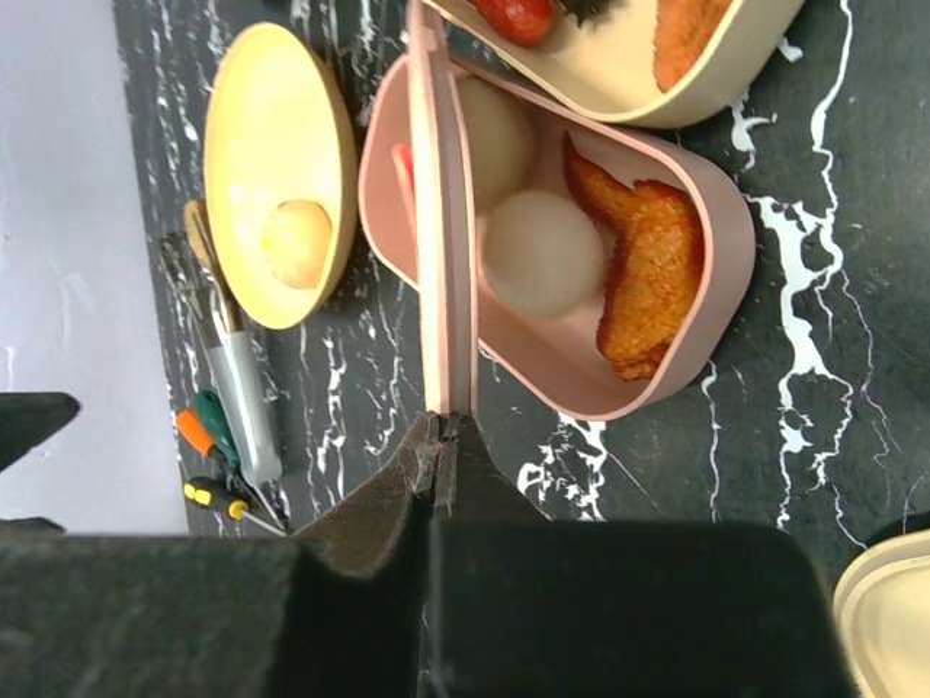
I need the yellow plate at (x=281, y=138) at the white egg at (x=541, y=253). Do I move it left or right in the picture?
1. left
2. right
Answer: 2
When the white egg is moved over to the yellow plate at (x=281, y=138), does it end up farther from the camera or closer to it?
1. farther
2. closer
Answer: 1
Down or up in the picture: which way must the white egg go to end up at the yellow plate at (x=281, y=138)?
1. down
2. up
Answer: 2
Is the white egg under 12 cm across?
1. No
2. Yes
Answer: 2
